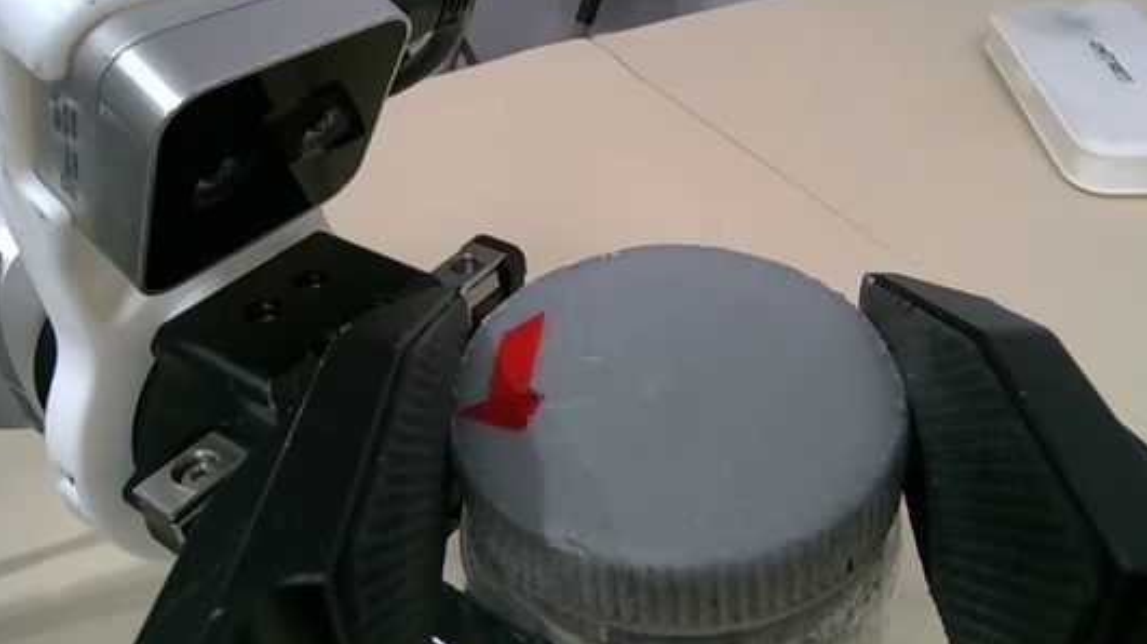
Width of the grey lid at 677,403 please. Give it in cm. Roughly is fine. 4 centimetres
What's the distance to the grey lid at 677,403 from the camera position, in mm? 87 millimetres
